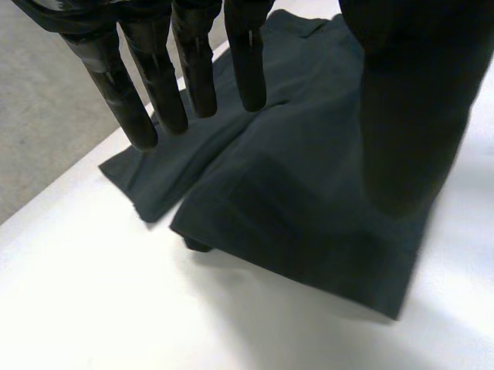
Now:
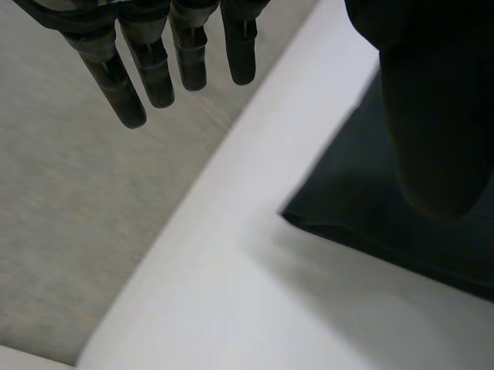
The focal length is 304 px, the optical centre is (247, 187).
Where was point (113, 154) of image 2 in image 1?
[6, 108]
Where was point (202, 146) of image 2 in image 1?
[101, 124]
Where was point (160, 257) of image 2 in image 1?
[32, 213]
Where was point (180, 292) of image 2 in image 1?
[41, 243]
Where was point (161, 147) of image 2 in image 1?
[60, 115]
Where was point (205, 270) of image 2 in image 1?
[69, 227]
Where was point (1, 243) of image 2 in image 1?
out of view
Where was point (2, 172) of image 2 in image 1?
out of view
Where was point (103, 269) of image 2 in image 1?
out of view
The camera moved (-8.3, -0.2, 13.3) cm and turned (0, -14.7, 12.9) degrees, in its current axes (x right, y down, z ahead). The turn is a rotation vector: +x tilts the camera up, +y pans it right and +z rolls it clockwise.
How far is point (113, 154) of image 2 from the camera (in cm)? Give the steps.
Same point in image 1: (6, 108)
Lens distortion: small
With the camera's turn undone = (6, 108) rotated by (0, 14.7, -12.9) degrees = (104, 159)
Parallax in x = 104 - 113 = -9 px, too small to triangulate
Depth ≈ 57.4 cm
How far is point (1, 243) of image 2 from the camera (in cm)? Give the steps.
Same point in image 1: out of view, so can't triangulate
Depth ≈ 52.1 cm
